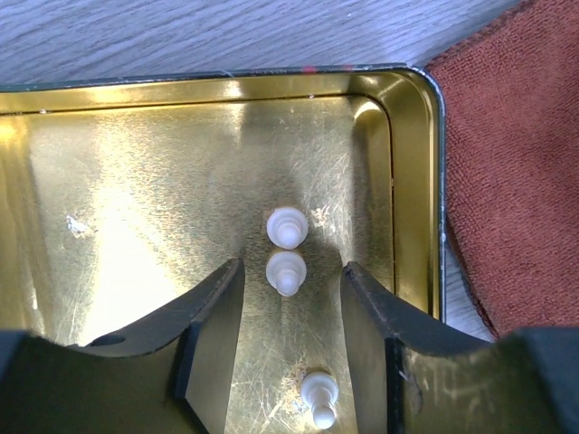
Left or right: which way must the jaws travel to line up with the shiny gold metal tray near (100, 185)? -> left
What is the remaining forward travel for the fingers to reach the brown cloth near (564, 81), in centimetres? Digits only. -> 4.7
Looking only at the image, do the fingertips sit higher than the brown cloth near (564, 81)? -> no
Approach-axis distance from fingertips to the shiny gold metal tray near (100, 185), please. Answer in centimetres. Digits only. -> 2.6
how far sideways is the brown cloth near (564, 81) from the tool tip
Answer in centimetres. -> 10.0 right
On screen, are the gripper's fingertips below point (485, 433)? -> no
